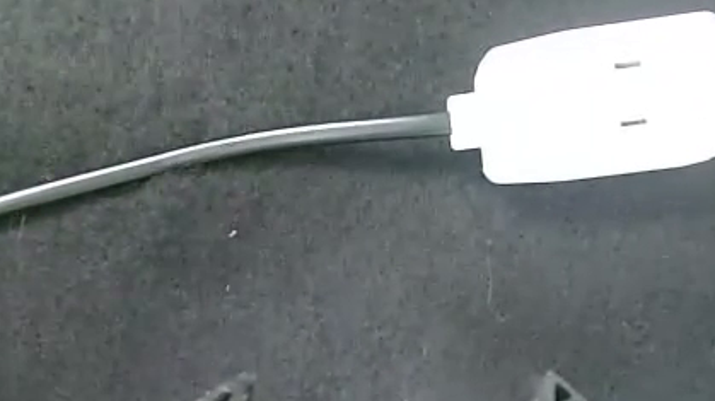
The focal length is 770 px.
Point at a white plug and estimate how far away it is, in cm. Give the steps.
Position in the image: (625, 98)
Edges: (580, 30), (600, 177)
Apparent span = sqrt((600 - 580)**2 + (177 - 30)**2) = 148 px
Real span ~ 3.1 cm
Distance from the camera = focal length * real span / apparent span = 770 * 3.1 / 148 = 16.1 cm
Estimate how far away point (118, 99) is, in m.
0.184
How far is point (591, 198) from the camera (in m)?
0.178
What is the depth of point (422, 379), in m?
0.181
